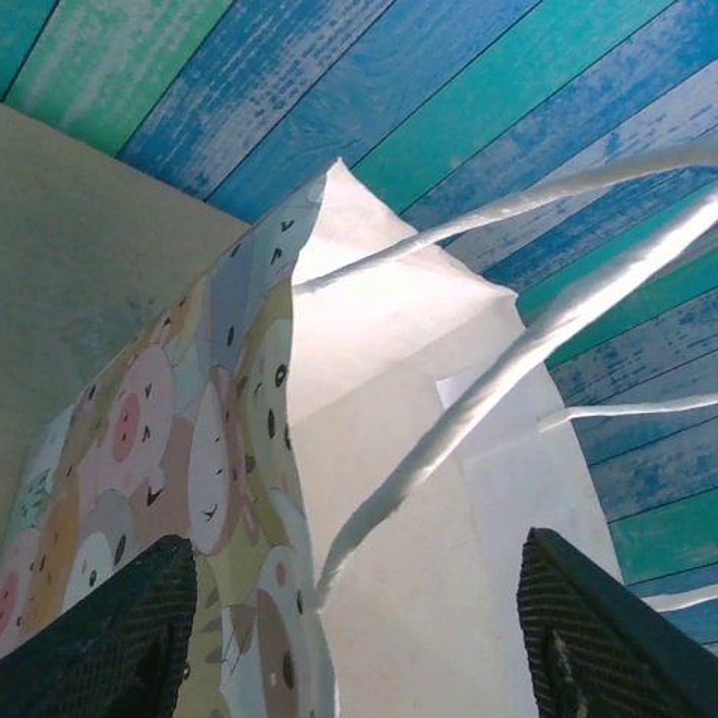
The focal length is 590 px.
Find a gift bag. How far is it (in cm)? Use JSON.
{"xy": [217, 445], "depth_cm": 16.3}
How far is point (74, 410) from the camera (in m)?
0.297
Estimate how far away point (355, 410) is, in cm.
29.9
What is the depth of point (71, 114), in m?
0.482
